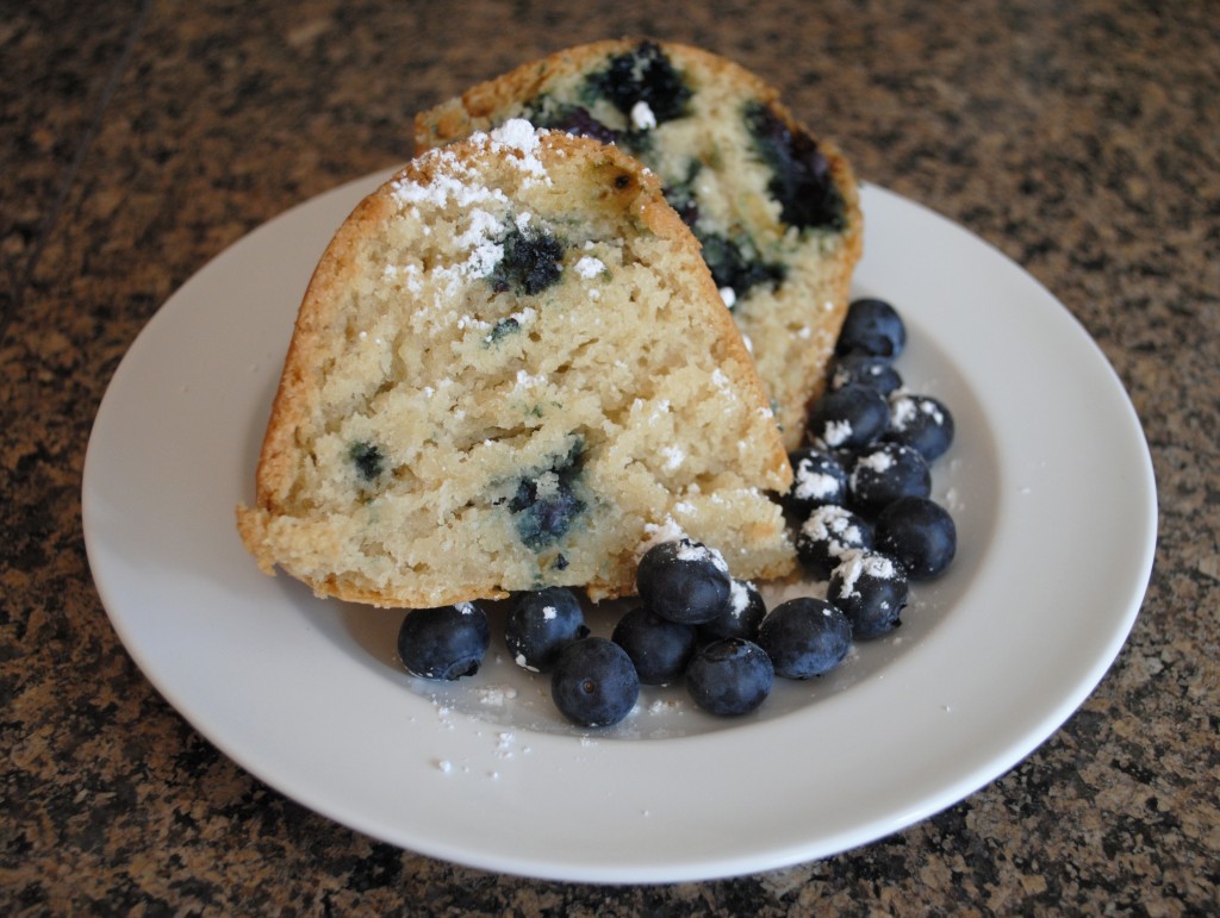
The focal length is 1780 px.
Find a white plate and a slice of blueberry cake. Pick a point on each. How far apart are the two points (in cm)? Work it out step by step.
White plate: pixel (668, 751), depth ≈ 29.1 cm
Slice of blueberry cake: pixel (511, 389), depth ≈ 31.7 cm
Difference across the image ≈ 6.6 cm
Depth difference = 31.7 - 29.1 = 2.6 cm
Total distance = √(difference across the image² + depth difference²) = √(6.6² + 2.6²) = 7.1 cm
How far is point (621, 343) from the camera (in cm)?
32.4
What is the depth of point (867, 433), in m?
0.355
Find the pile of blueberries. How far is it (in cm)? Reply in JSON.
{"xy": [724, 611], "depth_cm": 31.6}
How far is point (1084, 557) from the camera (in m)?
0.318
